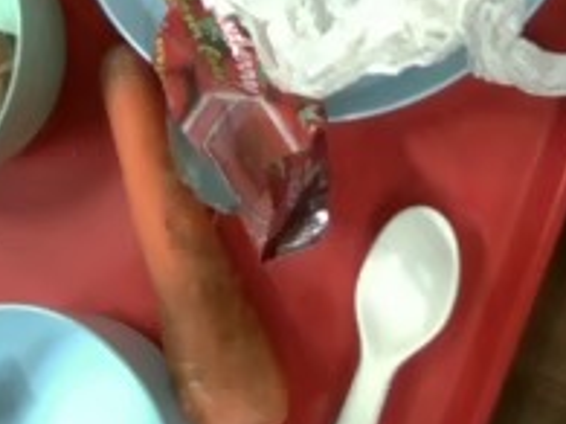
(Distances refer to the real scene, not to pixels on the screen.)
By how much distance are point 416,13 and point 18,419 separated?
229mm

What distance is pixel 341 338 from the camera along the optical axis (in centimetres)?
33.3

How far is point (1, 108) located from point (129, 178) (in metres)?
0.054

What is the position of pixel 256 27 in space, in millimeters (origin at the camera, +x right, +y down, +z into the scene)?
(-8, -60, 307)

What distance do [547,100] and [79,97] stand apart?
0.574 feet

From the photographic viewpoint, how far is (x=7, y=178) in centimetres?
37.9

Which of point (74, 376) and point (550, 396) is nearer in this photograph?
point (550, 396)

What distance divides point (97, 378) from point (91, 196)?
0.070 metres

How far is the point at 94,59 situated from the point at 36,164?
0.048 metres

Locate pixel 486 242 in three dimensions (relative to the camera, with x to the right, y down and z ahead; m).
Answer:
(0.068, 0.010, 0.312)

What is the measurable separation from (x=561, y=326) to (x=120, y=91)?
6.81 inches

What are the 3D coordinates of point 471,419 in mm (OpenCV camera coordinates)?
(62, 67, 302)

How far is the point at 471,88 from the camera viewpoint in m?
0.309

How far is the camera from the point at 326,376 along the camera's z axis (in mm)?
336

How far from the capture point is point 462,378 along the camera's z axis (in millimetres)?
313

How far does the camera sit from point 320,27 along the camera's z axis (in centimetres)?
29.0

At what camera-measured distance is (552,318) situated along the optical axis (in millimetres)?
310

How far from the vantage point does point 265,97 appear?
0.313 meters

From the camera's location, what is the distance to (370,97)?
0.999 ft
